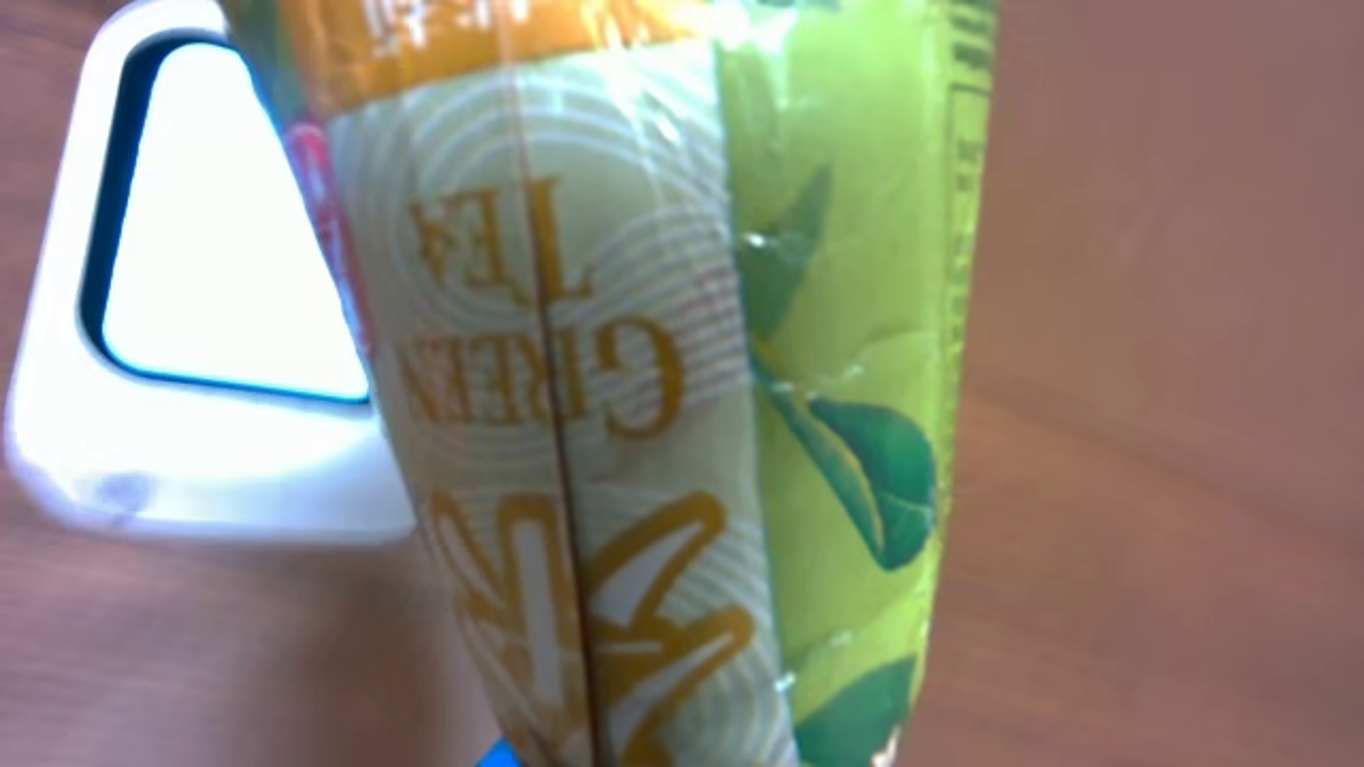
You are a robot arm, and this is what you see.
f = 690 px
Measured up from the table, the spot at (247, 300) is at 7.1cm.
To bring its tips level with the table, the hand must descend 15.1cm.
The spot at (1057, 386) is 1.5cm above the table.
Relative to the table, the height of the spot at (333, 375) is 6.7cm.
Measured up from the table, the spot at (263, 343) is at 6.8cm.
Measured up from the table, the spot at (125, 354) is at 6.6cm.
